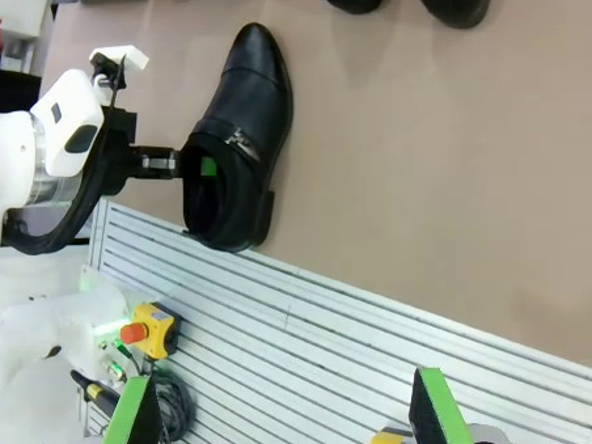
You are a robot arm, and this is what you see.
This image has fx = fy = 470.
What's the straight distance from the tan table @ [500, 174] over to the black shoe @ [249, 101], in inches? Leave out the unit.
11.0
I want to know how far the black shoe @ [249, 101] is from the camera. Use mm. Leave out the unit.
520
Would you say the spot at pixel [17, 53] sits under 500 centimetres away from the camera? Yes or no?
yes
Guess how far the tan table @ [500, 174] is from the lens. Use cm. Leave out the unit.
43.1
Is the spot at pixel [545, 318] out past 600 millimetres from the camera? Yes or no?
no
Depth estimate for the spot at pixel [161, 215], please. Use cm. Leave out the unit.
67.0
